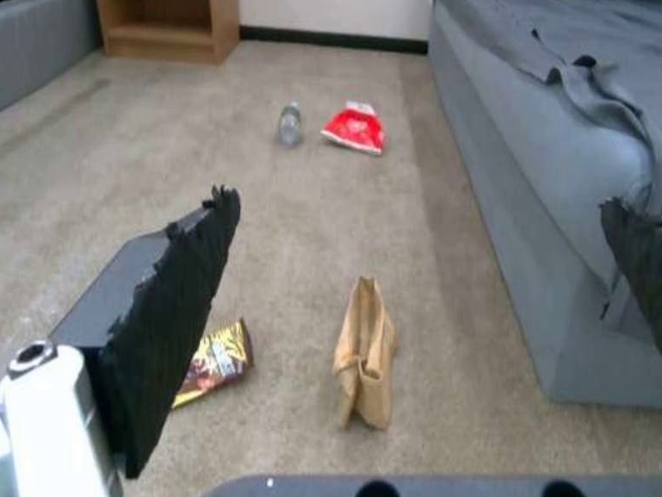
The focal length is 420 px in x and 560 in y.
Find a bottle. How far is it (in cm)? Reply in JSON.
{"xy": [292, 115], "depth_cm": 109.2}
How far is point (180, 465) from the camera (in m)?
0.478
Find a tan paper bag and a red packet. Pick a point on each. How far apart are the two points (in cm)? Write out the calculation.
Tan paper bag: pixel (363, 387), depth ≈ 50.4 cm
Red packet: pixel (355, 128), depth ≈ 112.0 cm
Difference across the image ≈ 32.3 cm
Depth difference = 112.0 − 50.4 = 61.6 cm
Distance = √(difference across the image² + depth difference²) = √(32.3² + 61.6²) = 69.6 cm
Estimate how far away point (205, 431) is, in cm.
51.2
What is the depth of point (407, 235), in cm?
85.4
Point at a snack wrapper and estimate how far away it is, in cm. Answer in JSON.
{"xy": [223, 359], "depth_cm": 57.3}
